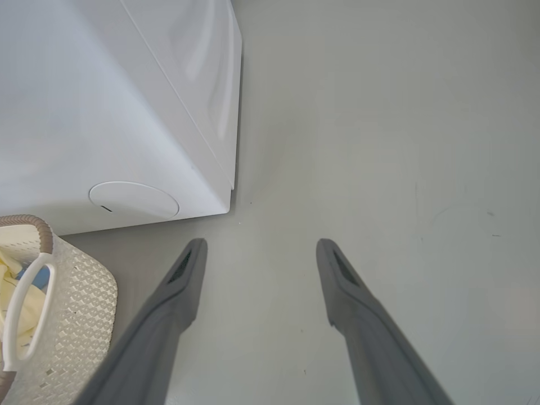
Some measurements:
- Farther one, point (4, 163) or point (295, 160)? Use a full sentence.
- Depth comparison of point (4, 163) and point (295, 160): the farther is point (295, 160).
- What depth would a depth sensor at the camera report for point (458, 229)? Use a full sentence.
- The camera is separated from point (458, 229) by 30.2 centimeters.
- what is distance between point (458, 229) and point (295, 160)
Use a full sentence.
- From point (458, 229) to point (295, 160) it is 20.8 centimeters.
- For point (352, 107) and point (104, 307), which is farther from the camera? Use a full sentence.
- For point (352, 107) versus point (104, 307), the deeper object is point (352, 107).
